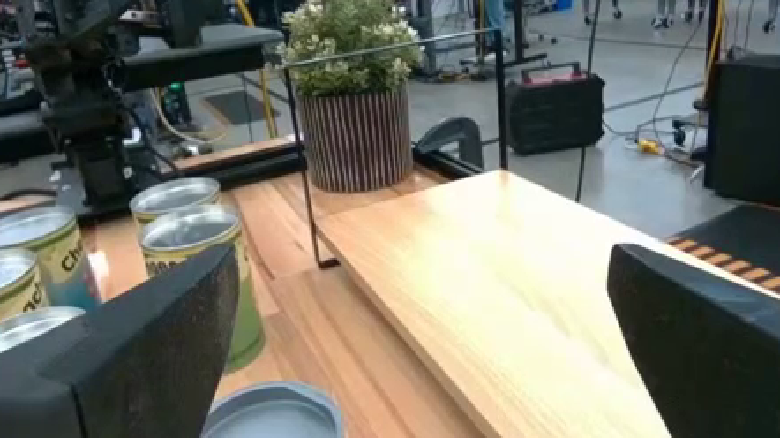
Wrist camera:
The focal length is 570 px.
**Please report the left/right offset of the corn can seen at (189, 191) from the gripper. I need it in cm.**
Left: 16.1 cm.

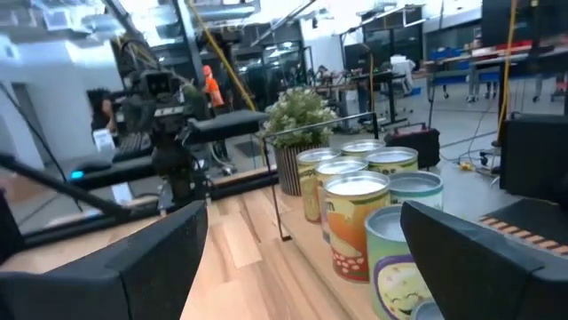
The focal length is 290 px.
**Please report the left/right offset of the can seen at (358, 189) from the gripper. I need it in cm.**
Right: 6.2 cm.

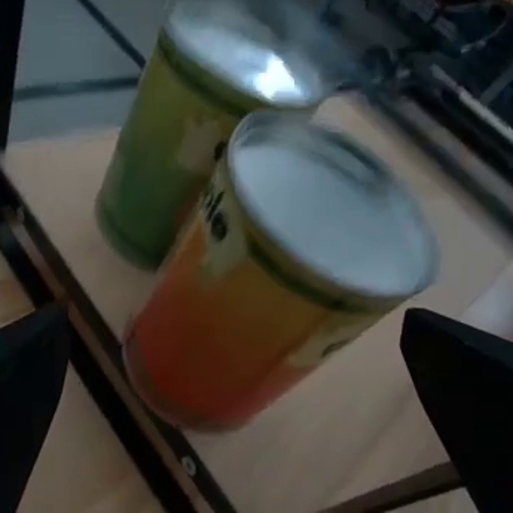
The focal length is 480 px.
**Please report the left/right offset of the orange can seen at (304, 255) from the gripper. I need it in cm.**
Right: 1.5 cm.

